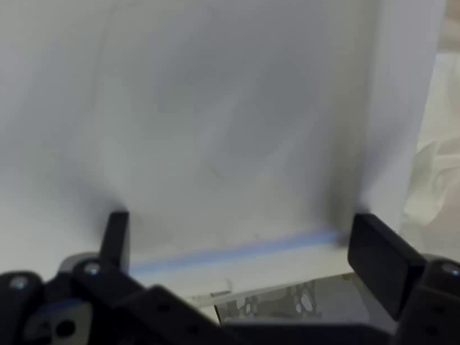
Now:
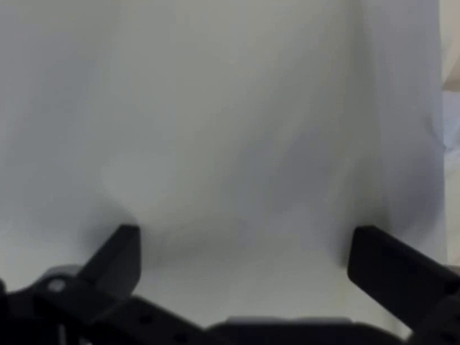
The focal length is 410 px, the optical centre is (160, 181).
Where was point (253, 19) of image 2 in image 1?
out of view
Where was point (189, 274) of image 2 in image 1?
[106, 146]
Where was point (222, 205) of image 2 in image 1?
[146, 65]
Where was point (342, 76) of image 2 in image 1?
out of view
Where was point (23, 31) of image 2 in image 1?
out of view
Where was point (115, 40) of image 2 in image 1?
out of view
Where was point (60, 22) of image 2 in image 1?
out of view
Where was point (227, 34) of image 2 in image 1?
out of view
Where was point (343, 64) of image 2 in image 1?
out of view
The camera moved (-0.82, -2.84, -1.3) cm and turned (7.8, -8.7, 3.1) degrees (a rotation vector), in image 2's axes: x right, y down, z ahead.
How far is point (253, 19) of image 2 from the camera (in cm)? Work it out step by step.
Same point in image 1: out of view, so can't triangulate
Depth by eye ≈ 12.4 cm
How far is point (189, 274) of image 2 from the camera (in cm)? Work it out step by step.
Same point in image 1: (106, 146)
Lens distortion: small
Corrected for the turn = (106, 146) rotated by (-7.8, 8.7, -3.1) degrees = (168, 203)
Disparity in y = 203 - 274 = -71 px
Pixels from centre = 203 - 181 = 22 px
Depth = (focal length × move down - pixels from centre × move ahead) / disparity = (410 × (-2.84) - 22 × (-1.3)) / (-71) = (-1164.4 - (-28.6)) / (-71) = -1135.8 / (-71) = 16.0 cm
